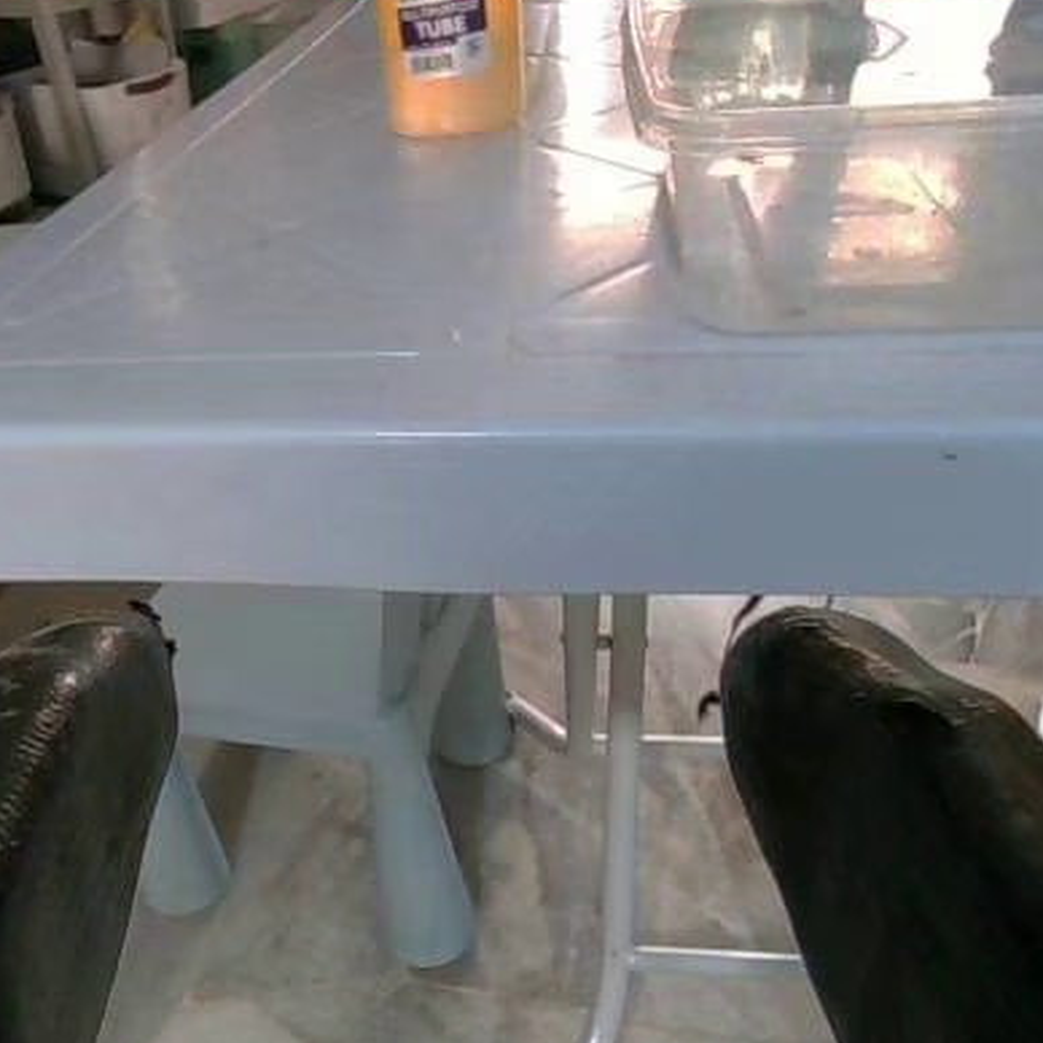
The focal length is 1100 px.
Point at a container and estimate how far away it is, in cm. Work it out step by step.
Pixel: (444, 12)
Opposite edges: (384, 49), (521, 42)
Size in the image = √((521 − 384)² + (49 − 42)²) = 137 px
Real size ≈ 5.2 cm
Depth = focal length × real size / size in the image = 1100 × 5.2 / 137 = 41.8 cm
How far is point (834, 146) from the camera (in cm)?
21.6
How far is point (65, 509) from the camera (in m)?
0.26
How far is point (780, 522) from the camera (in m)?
0.23
